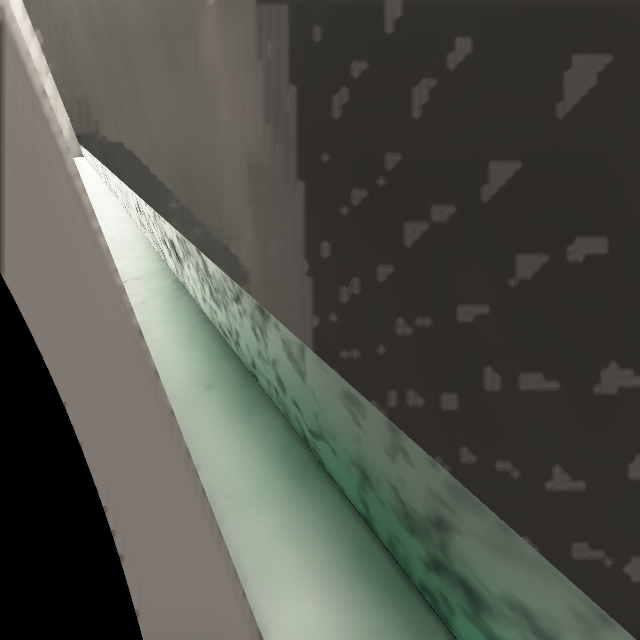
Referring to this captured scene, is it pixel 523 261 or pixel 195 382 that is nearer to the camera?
pixel 523 261

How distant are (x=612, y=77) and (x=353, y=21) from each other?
0.086 m

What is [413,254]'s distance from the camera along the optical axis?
0.419 feet

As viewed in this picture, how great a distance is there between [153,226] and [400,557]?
769 millimetres

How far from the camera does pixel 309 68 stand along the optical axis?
141 mm

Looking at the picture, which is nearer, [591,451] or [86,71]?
[591,451]

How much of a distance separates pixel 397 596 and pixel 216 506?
158mm

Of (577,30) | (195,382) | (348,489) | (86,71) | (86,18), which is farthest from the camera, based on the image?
(86,71)

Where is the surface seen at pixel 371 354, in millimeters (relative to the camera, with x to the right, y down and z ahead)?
(27, 18, 177)

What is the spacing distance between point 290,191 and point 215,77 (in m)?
0.106

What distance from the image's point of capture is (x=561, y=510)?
11.2 centimetres

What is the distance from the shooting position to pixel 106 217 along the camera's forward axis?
3.956 feet

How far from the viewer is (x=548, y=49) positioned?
0.074 m

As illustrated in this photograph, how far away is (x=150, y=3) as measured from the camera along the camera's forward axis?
0.898 ft

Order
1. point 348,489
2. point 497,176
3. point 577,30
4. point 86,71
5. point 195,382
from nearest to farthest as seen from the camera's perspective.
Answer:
point 577,30 < point 497,176 < point 348,489 < point 195,382 < point 86,71

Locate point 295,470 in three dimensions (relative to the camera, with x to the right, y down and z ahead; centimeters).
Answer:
(-2.3, 14.2, 31.2)

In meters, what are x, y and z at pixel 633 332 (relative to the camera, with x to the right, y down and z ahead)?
(0.074, 0.003, 0.079)

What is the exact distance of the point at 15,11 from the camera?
2.962 metres

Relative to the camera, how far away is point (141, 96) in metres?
0.413

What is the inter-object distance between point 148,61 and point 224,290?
0.242m

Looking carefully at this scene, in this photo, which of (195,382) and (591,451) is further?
(195,382)

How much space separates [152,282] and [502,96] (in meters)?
0.730

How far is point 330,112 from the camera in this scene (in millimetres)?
139
